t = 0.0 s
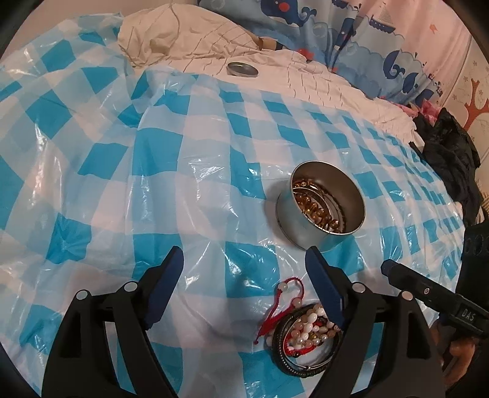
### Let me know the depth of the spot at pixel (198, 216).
16.3 cm

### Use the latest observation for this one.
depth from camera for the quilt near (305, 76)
58.3 cm

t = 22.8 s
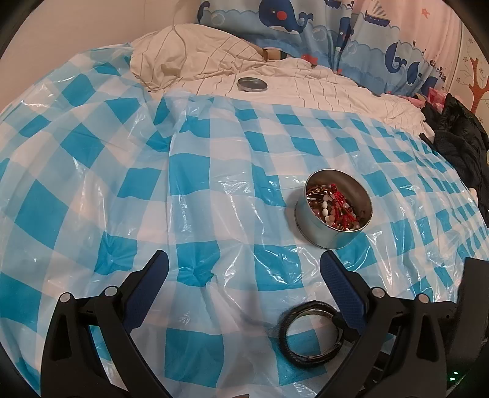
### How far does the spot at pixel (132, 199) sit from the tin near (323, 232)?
24.3 cm

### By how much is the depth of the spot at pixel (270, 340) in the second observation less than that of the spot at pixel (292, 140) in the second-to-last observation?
17.0 cm

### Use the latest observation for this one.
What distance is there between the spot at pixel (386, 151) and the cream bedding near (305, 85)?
39.7 cm

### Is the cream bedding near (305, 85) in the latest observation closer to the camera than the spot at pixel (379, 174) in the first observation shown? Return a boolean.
false

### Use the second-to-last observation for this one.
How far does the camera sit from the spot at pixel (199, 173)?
17.7 cm

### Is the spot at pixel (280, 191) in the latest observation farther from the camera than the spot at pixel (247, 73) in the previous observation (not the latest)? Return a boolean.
false

